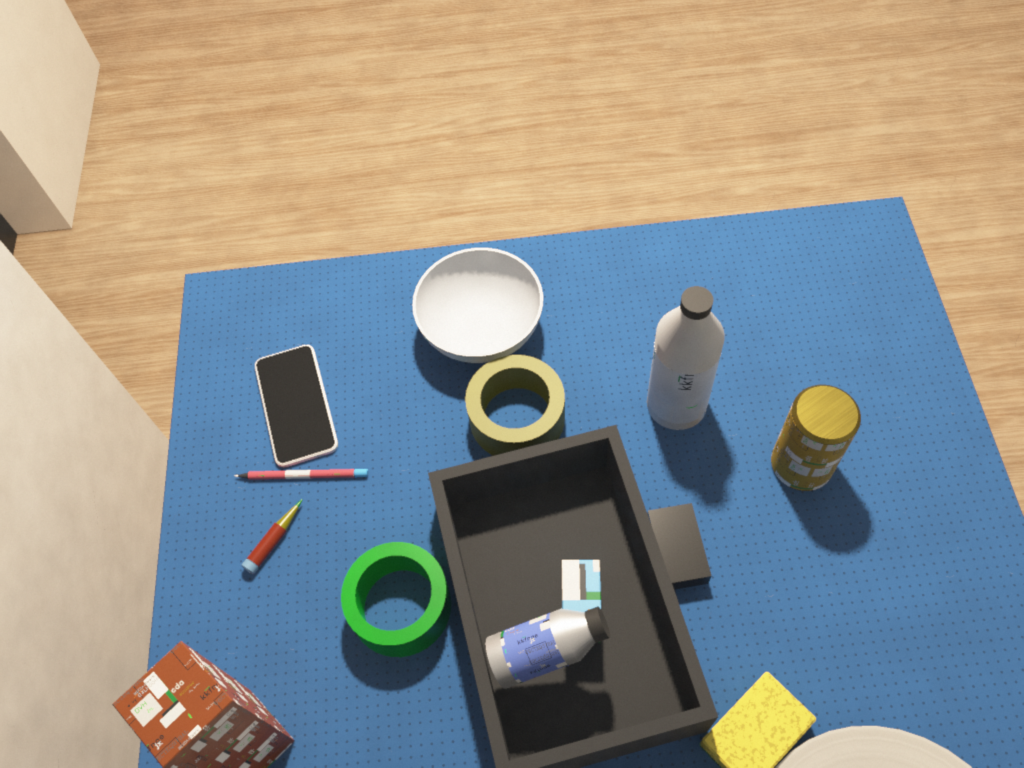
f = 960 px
In this image, the depth of the bottle @ (544, 644) is roughly 858 mm.
The picture puts the block @ (681, 545) at a depth of 972 mm.
Along the camera's viewing axis, point (274, 428) is 1085 mm out.
The distance separating the block @ (681, 545) and the phone @ (295, 406) is roughly 460 mm.
Seen from the camera, the box @ (200, 716) lies at a depth of 751 mm.
Seen from the camera, the phone @ (295, 406) lies at a depth of 1097 mm.
